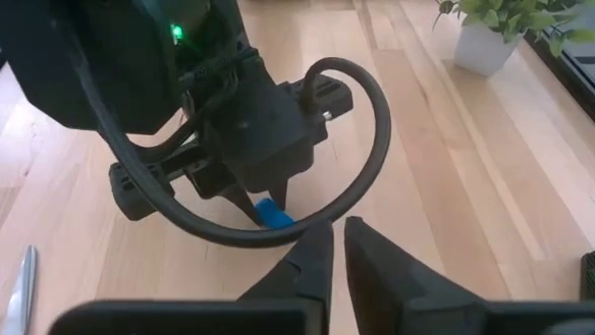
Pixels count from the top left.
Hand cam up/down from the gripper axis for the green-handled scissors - Down
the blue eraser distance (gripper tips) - 0.179m
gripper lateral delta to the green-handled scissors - Left: 0.226m
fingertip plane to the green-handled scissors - 0.096m
